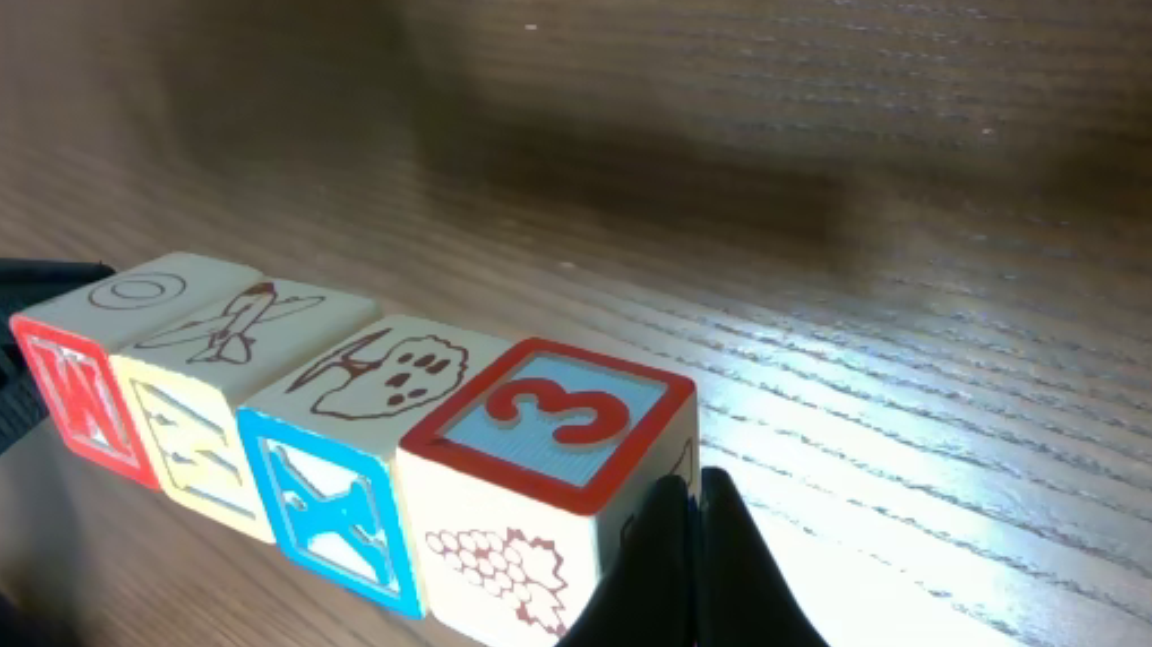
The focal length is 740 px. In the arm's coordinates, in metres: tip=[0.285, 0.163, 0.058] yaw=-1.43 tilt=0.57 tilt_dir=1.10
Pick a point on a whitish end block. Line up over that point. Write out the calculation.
Whitish end block: pixel (557, 424)
Going straight down, the gripper lands at: (823, 396)
Error right in the picture: about -0.016 m
Error up in the picture: about 0.012 m (as if seen from straight overhead; perspective puts the point's pixel below the landing spot)
Picture right, in the arm's axes = (cos(yaw), sin(yaw)) = (cos(-1.43), sin(-1.43)) = (0.140, -0.990)
Picture up, in the arm's axes = (-sin(yaw), cos(yaw)) = (0.990, 0.140)
Move = error right * picture right + error up * picture up = -0.016 * (0.140, -0.990) + 0.012 * (0.990, 0.140) = (0.010, 0.018) m
Goal = tip + move = (0.285, 0.163) + (0.010, 0.018) = (0.295, 0.181) m
Distance to move = sqrt(0.010^2 + 0.018^2) = 0.021 m
Lined up to begin with (within 0.02 m)? 0.021 >= 0.02, so no
